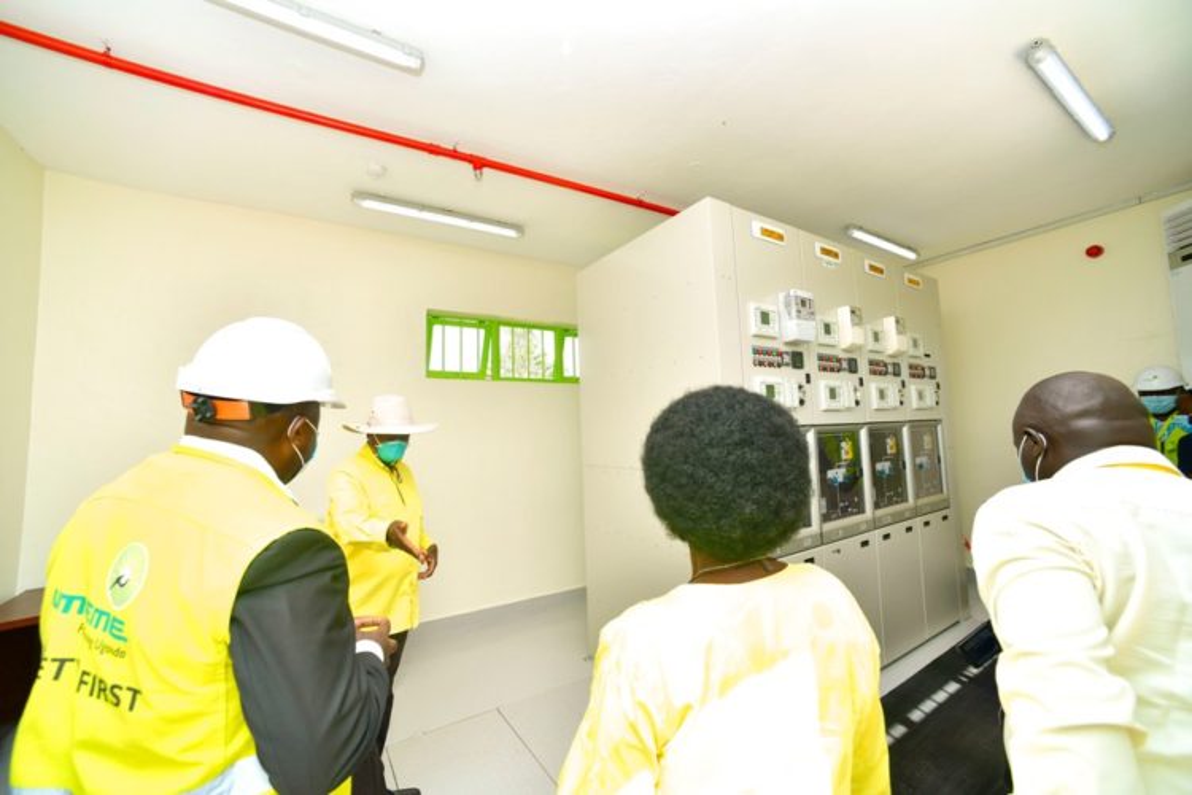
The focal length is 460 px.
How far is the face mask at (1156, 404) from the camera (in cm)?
280.0
